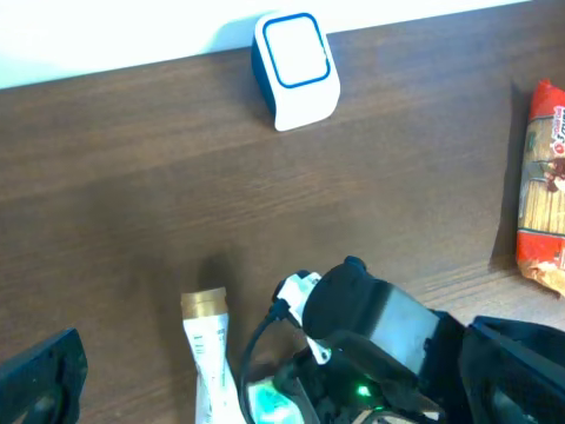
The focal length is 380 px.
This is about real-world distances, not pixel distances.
the spot at (186, 245) to the spot at (399, 152) straight line:
12.5 inches
the spot at (115, 42) distance from lens:
18.4 inches
the spot at (399, 152) camera distance:
21.4 inches
the spot at (138, 107) camera range:
19.5 inches
sensor-to-spot at (286, 44) distance:
18.2 inches
measured distance the spot at (115, 42) to the spot at (286, 44):
8.3 inches
the spot at (186, 245) depth estimate:
17.9 inches
